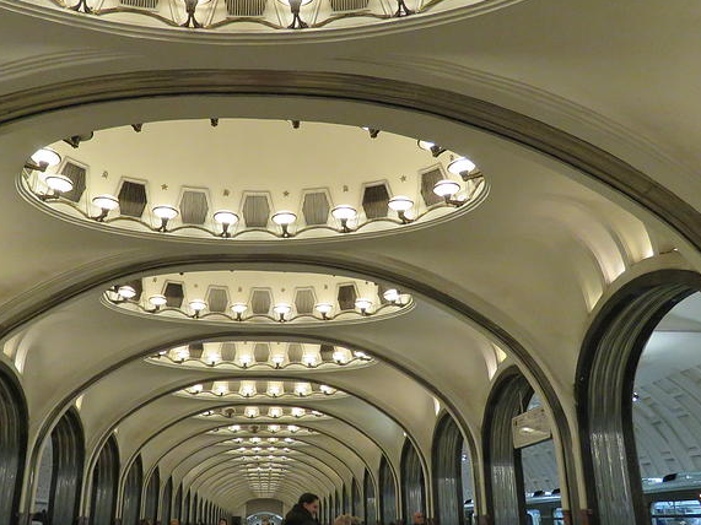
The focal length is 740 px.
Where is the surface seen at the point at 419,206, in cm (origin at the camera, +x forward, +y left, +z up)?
(909, -83, 68)

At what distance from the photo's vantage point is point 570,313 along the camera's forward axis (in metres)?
9.86

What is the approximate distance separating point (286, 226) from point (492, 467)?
6.58 meters

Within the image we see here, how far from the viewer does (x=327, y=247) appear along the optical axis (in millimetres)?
9685

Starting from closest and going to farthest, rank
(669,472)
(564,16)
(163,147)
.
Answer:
1. (564,16)
2. (163,147)
3. (669,472)

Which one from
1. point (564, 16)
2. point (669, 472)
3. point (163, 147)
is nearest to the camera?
point (564, 16)

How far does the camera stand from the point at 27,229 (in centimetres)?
867

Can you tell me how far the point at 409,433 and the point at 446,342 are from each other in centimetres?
457

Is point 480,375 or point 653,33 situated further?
point 480,375

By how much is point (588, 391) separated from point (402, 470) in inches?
467

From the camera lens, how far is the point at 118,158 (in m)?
8.80

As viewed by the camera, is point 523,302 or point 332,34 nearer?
point 332,34

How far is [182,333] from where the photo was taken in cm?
1380

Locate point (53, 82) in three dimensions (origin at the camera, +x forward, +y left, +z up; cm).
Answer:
(559, 231, 139)

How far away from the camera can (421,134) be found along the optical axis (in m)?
6.59

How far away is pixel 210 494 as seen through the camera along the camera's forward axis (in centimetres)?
4720

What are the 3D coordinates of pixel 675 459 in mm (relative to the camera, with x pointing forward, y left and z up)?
(12531, -5345, -3259)

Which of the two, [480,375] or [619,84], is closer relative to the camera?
[619,84]

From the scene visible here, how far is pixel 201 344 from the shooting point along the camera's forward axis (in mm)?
16421

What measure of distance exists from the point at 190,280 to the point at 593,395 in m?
7.08

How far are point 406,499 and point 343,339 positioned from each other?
8.28 m

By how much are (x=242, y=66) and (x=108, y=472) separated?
16.7 m

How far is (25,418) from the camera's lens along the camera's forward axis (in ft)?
41.3
